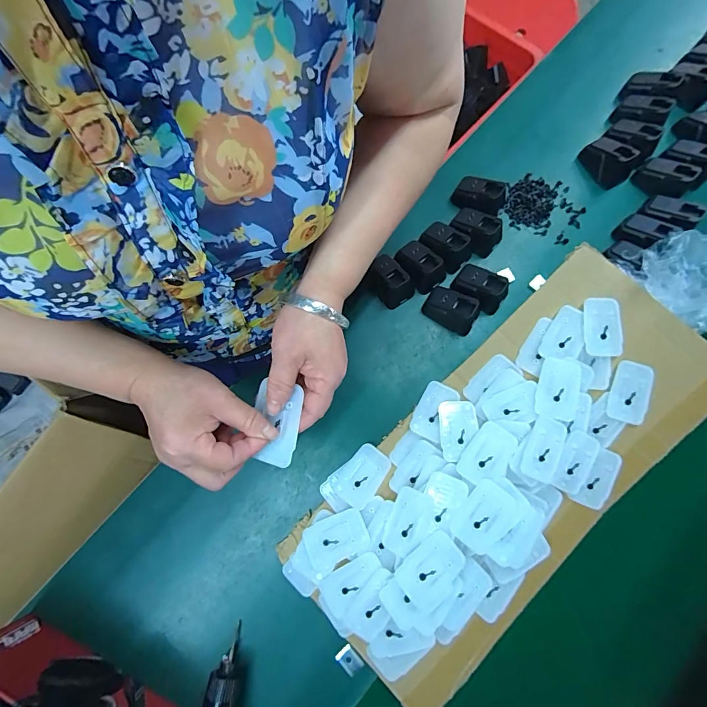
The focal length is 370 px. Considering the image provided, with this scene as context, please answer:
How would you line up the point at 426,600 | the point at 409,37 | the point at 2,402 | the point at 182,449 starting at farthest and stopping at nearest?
the point at 2,402
the point at 426,600
the point at 182,449
the point at 409,37

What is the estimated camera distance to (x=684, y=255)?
1.330 feet

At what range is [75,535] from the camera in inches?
18.38

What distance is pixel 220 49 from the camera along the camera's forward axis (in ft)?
0.508

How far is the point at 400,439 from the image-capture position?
0.450 meters

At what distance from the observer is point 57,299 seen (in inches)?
8.22

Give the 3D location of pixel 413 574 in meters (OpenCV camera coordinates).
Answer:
(0.061, 0.226, 0.376)

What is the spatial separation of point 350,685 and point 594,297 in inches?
20.32

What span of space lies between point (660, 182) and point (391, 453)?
1.673 ft

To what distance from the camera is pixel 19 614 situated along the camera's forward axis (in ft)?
1.389

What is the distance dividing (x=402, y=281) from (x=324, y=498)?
0.922 feet

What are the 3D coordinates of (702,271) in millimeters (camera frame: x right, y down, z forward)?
(378, -89, 399)

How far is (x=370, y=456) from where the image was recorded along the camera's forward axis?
44.5 cm

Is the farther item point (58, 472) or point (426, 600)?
point (58, 472)

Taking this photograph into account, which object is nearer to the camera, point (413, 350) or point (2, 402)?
point (413, 350)

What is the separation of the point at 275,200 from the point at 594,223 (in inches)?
19.06

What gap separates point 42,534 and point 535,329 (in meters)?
0.641

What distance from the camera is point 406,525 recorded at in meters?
0.404

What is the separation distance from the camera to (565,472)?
1.363ft

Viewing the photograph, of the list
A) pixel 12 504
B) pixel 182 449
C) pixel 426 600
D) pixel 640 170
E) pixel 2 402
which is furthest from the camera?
pixel 2 402

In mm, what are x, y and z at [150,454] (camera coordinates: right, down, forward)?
(-282, 140, 510)

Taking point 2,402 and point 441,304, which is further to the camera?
point 2,402

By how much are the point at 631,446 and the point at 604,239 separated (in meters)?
0.273
